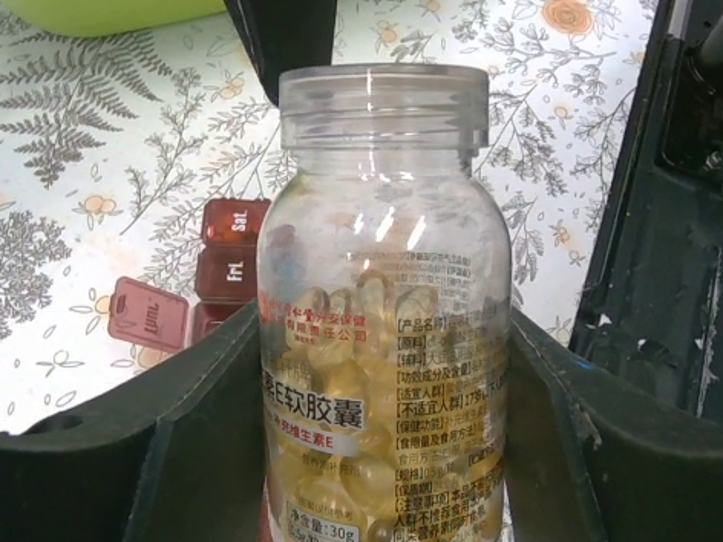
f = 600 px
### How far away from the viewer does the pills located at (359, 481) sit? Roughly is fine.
10cm.

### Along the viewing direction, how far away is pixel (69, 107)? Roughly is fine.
36cm.

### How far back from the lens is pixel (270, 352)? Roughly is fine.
11cm.

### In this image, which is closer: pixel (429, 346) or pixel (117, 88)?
Pixel (429, 346).

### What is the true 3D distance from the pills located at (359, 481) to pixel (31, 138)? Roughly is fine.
33cm.

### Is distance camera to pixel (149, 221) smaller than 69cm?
Yep.

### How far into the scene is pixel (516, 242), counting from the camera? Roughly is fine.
35cm.

